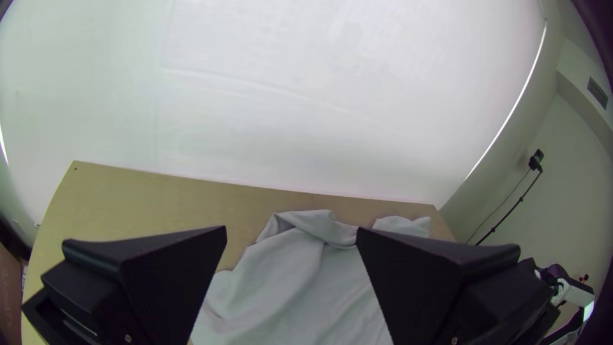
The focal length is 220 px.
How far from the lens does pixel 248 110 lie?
15.90 inches

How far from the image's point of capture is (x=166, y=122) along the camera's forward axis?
369mm

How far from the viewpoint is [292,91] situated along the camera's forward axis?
0.399 m

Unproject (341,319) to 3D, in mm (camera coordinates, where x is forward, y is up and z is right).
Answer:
(327, -260, 88)

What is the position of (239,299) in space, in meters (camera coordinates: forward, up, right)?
(0.301, -0.197, -0.083)

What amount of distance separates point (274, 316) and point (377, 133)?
0.465m

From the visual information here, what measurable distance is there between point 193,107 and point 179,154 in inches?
4.46

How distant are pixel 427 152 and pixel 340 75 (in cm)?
43.2

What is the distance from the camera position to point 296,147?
489 mm

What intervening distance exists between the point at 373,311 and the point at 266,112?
44.9 centimetres

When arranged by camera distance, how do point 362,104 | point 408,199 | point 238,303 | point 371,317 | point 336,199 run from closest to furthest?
point 238,303 < point 371,317 < point 362,104 < point 336,199 < point 408,199

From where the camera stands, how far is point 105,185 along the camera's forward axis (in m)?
0.330

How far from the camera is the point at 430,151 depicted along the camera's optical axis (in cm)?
62.5

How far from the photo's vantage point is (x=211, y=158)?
0.450 m

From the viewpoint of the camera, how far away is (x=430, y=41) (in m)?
0.364

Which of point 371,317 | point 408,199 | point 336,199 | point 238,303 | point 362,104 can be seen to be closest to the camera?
point 238,303

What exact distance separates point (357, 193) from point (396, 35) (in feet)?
1.510

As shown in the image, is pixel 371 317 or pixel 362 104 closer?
pixel 371 317

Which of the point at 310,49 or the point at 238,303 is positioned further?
the point at 310,49

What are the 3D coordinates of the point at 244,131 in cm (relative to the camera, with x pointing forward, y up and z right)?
(43.1, 8.6, -9.6)

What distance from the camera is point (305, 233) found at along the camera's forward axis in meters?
0.452

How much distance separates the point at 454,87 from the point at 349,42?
371 millimetres

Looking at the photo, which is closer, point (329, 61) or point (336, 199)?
point (329, 61)
